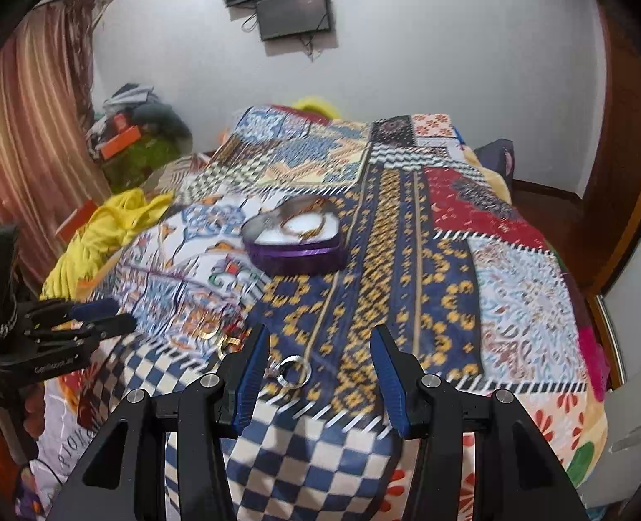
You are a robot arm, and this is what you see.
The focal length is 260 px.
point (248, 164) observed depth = 0.47 m.
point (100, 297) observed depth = 0.24 m.
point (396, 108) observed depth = 1.27 m.
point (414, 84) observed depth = 1.13 m.
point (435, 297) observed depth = 0.18 m.
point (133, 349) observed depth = 0.17 m.
